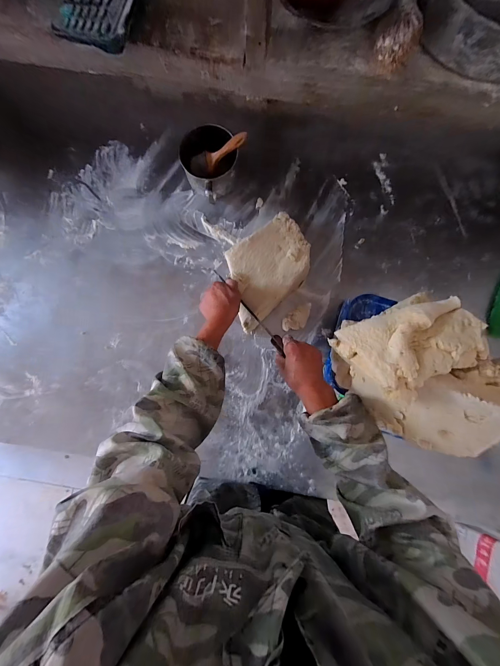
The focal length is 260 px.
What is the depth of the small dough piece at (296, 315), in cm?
68.2
